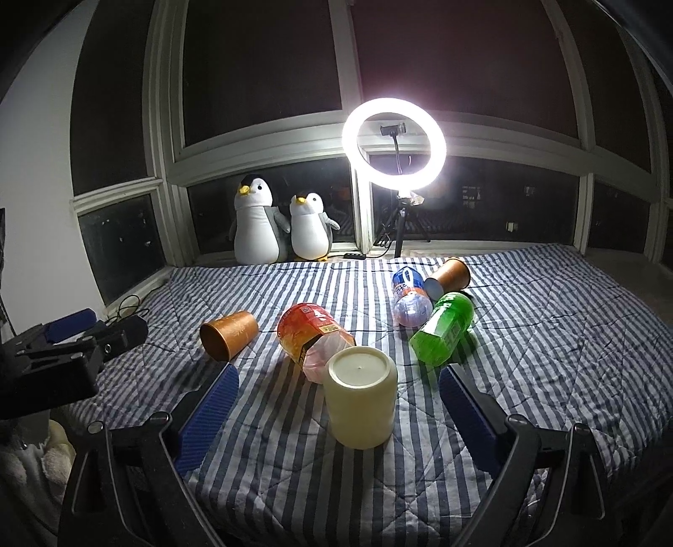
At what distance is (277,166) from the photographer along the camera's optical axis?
782 millimetres

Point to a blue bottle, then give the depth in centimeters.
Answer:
(410, 297), 41.7 centimeters

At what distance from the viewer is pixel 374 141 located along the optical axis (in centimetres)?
64.7

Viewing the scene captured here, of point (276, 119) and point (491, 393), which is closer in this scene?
point (491, 393)

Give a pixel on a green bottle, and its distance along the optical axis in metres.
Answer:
[444,333], 0.326 metres

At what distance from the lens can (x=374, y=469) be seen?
0.721ft

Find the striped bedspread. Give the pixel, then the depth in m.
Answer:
(547, 337), 0.344 m

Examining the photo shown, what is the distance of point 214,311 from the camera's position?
0.552 metres

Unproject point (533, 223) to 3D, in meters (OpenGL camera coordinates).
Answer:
(0.731, 0.252, -0.736)

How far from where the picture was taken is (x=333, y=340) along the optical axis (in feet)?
1.030

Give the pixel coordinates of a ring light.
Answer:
(393, 141)

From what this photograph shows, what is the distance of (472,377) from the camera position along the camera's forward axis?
0.311 metres

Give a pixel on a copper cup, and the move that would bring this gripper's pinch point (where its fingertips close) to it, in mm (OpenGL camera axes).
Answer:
[229,335], offset (-167, -31, -243)

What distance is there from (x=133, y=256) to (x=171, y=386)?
677 millimetres

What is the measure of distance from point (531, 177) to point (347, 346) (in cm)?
88.6

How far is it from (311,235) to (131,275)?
0.680m

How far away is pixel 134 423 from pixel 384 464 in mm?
353

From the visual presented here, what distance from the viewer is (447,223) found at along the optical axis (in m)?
0.802

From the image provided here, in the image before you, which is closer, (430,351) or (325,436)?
(325,436)

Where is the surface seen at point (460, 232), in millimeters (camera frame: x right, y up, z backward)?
(423, 203, -807)

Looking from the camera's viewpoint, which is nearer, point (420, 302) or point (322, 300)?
point (420, 302)

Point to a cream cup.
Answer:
(361, 398)

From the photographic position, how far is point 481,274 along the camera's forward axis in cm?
58.0
